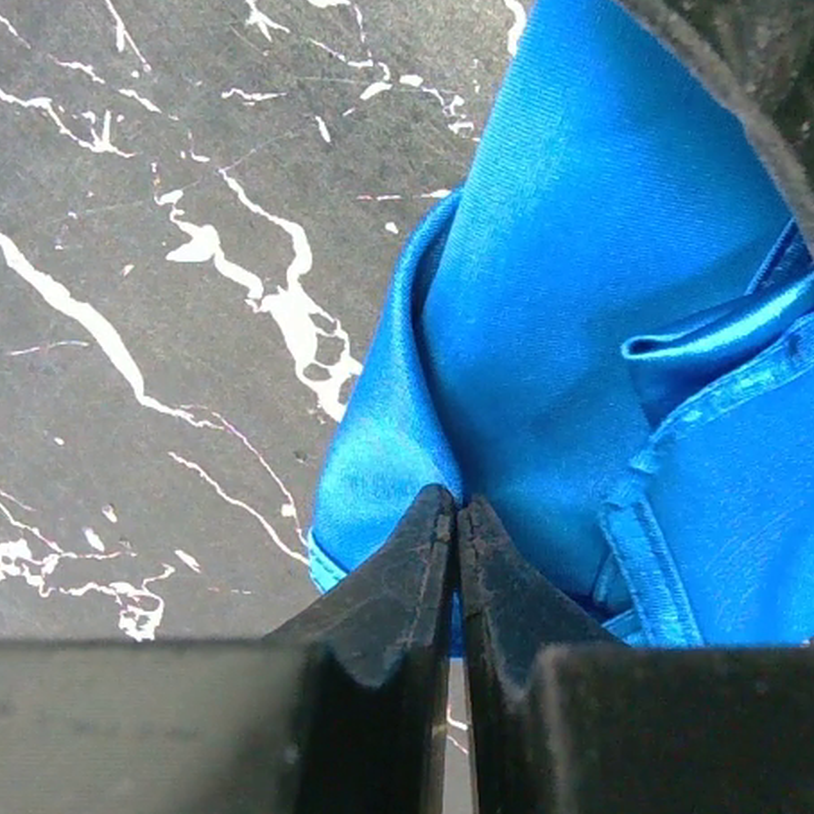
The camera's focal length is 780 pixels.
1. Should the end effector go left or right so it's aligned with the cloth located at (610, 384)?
Hmm, right.
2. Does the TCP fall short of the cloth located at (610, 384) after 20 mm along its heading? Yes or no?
no
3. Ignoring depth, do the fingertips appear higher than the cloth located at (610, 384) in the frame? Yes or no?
No.
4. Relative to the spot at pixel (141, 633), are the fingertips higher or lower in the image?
The fingertips are higher in the image.
